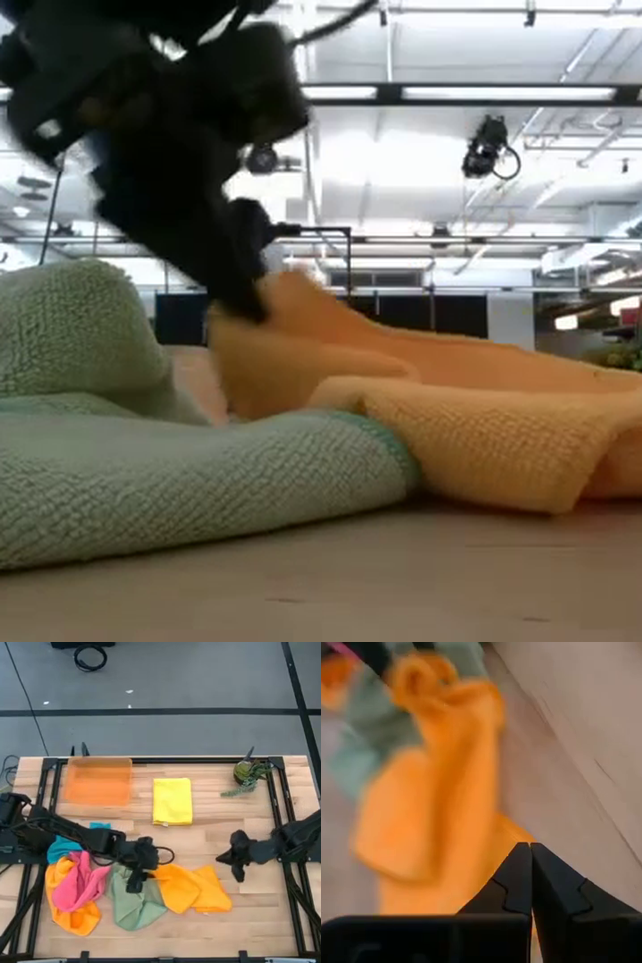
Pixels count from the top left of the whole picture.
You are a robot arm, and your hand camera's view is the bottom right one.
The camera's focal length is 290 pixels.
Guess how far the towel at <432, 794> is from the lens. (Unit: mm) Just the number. 219
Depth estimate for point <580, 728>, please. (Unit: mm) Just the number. 227
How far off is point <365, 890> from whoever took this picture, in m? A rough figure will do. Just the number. 0.27
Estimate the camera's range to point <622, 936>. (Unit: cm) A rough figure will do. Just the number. 4
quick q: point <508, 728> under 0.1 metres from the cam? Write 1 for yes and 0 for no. 0
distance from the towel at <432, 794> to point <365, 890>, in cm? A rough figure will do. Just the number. 12
